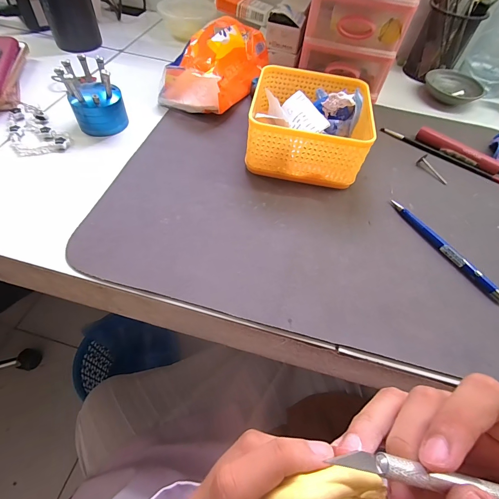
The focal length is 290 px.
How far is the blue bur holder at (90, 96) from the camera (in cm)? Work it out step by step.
Endpoints: (77, 55), (120, 132)
Physical span ≈ 10.4 cm
Span in the image = √((120 - 77)² + (132 - 55)²) = 88 px
Distance from the camera = focal length × physical span / span in the image = 290 × 10.4 / 88 = 34.3 cm
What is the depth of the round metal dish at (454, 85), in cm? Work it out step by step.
Endpoints: (425, 74), (482, 97)
Physical span ≈ 9.8 cm
Span in the image = √((482 - 425)² + (97 - 74)²) = 61 px
Distance from the camera = focal length × physical span / span in the image = 290 × 9.8 / 61 = 46.6 cm
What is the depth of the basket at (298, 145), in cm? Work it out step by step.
Endpoints: (248, 116), (376, 138)
Physical span ≈ 15.4 cm
Span in the image = √((376 - 248)² + (138 - 116)²) = 130 px
Distance from the camera = focal length × physical span / span in the image = 290 × 15.4 / 130 = 34.4 cm
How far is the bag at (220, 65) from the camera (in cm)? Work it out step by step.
Endpoints: (252, 27), (181, 110)
Physical span ≈ 15.5 cm
Span in the image = √((252 - 181)² + (110 - 27)²) = 109 px
Distance from the camera = focal length × physical span / span in the image = 290 × 15.5 / 109 = 41.2 cm
